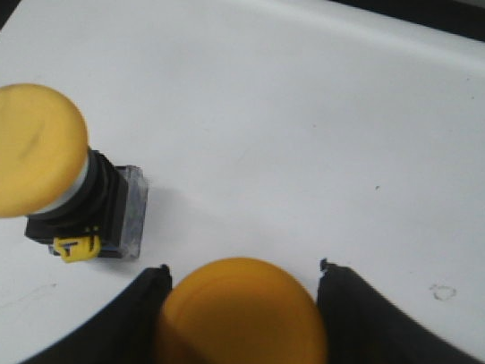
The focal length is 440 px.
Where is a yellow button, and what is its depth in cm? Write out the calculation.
Location: (23, 138)
Edge pixels: (23, 84), (23, 214)
Size in the image = 214 - 84 = 130 px
Physical size ≈ 3.6 cm
Distance from the camera = focal length * physical size / size in the image = 440 * 3.6 / 130 = 12.2 cm
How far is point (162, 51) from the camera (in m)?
0.21
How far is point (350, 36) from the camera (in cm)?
20.9
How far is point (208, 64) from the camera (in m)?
0.21
